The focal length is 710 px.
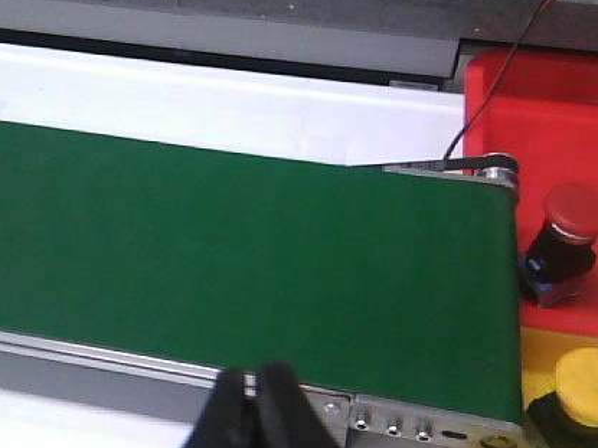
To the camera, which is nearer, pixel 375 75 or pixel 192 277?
pixel 192 277

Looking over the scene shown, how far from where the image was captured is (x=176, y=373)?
1.138 feet

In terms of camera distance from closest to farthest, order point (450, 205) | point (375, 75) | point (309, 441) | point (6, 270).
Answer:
point (309, 441) → point (6, 270) → point (450, 205) → point (375, 75)

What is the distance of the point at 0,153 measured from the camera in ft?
1.42

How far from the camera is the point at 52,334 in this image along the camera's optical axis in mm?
349

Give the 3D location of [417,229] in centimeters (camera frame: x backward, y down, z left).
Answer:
(-40.2, 0.3, -6.6)

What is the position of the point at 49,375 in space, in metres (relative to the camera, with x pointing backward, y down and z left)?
(-0.412, 0.090, 0.147)

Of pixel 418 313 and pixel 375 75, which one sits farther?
pixel 375 75

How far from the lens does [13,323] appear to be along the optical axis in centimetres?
35.2

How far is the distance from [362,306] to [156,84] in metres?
0.31

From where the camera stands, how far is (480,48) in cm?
55.7

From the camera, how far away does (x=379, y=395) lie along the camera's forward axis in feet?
1.10

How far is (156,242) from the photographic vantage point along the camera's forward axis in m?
0.39

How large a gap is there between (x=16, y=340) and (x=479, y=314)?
23.5 cm

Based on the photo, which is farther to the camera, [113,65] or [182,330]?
[113,65]

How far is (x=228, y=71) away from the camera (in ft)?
1.97

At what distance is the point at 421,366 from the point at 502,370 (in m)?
0.04

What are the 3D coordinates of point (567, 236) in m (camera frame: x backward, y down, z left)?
(-0.404, 0.007, -0.146)

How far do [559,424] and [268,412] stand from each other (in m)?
0.30

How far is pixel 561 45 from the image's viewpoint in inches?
20.95

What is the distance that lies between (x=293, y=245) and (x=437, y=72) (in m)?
0.26

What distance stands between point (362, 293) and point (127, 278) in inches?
4.90

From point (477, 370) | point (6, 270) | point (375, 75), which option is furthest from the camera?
point (375, 75)
